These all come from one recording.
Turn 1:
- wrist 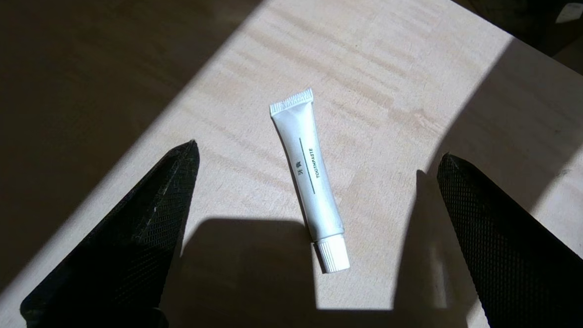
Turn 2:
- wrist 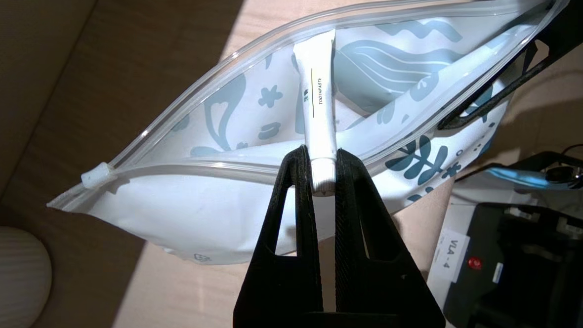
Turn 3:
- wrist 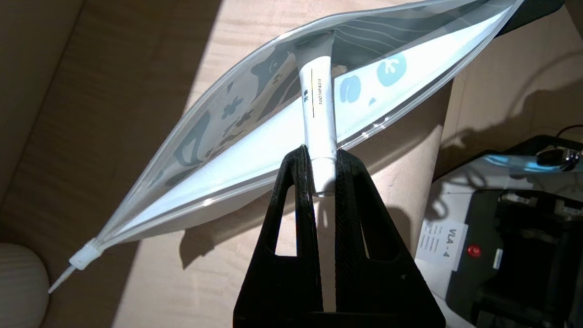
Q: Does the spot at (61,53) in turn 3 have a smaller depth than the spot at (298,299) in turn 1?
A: No.
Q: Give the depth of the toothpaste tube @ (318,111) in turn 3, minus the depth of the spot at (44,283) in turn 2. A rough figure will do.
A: -0.13 m.
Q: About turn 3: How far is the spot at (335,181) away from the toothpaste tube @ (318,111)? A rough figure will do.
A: ~0.03 m.
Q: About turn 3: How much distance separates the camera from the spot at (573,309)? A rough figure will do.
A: ~0.40 m.
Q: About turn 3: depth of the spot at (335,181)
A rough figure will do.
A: ~0.11 m.
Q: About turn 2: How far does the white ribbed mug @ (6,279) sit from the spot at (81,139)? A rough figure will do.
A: ~0.12 m.
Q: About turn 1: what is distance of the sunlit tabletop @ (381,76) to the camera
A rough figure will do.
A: ~0.16 m.
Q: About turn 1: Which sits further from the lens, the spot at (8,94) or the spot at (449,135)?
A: The spot at (449,135).
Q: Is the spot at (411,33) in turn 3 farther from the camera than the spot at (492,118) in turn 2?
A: No.
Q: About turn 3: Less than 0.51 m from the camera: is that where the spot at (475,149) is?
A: No.
